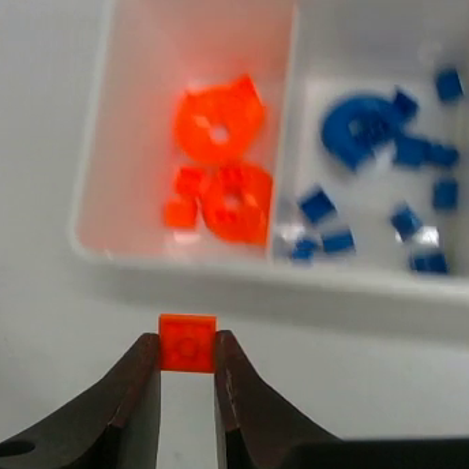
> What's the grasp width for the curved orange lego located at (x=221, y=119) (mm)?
53 millimetres.
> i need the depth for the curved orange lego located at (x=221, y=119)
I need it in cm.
31.3 centimetres.
